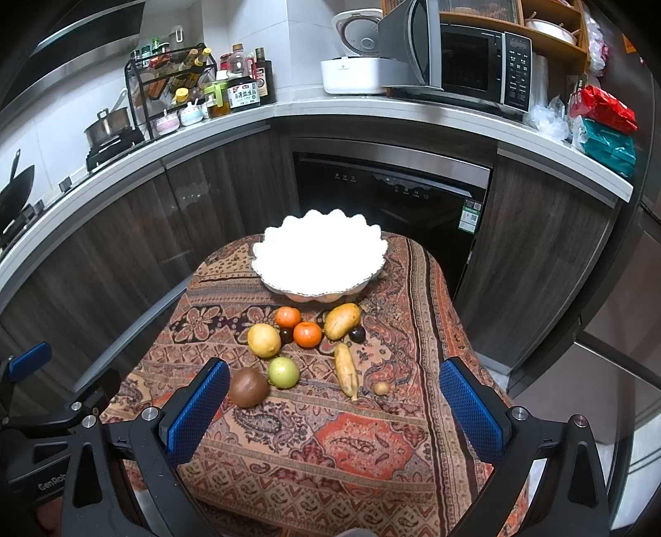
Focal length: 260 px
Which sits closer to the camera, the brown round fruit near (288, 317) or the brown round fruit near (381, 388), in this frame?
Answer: the brown round fruit near (381, 388)
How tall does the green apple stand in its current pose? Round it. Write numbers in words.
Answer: four centimetres
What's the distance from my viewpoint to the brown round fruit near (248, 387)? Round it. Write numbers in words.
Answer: thirty-three centimetres
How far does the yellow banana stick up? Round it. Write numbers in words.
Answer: two centimetres
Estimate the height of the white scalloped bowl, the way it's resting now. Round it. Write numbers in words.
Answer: six centimetres
